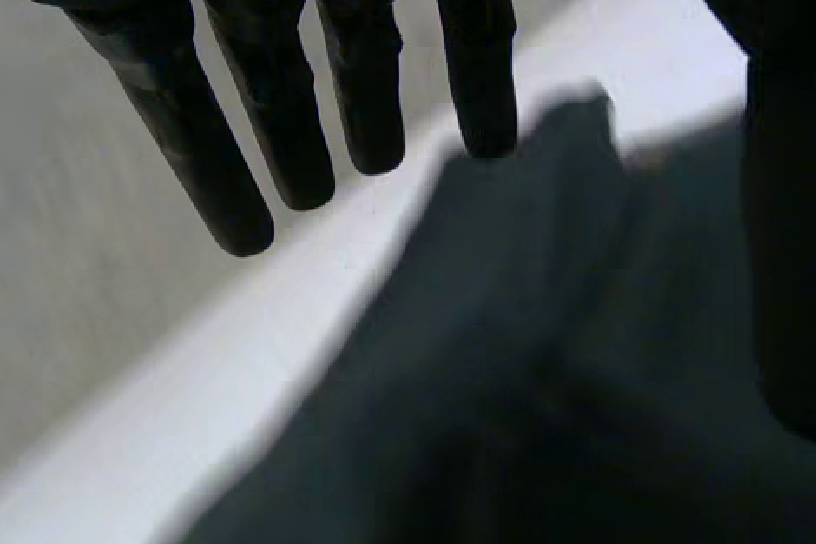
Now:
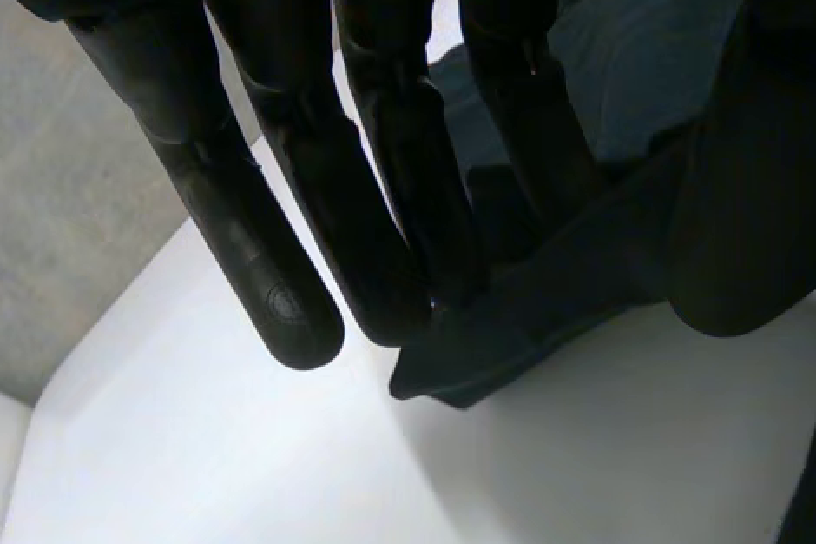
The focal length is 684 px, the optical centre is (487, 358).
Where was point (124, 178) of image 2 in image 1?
[14, 399]
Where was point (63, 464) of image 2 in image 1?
out of view
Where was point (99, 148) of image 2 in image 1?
out of view
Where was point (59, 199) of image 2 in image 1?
out of view
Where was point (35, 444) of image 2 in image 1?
out of view
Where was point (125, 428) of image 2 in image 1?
out of view
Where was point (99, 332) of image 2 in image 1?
out of view
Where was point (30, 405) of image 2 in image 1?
out of view
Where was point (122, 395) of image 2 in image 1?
out of view
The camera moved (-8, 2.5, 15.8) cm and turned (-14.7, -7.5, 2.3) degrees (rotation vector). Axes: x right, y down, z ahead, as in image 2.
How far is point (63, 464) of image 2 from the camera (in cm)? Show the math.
In image 1: out of view, so can't triangulate
Estimated depth: about 43.7 cm
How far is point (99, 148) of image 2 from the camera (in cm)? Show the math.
In image 1: out of view, so can't triangulate
Estimated depth: about 52.9 cm
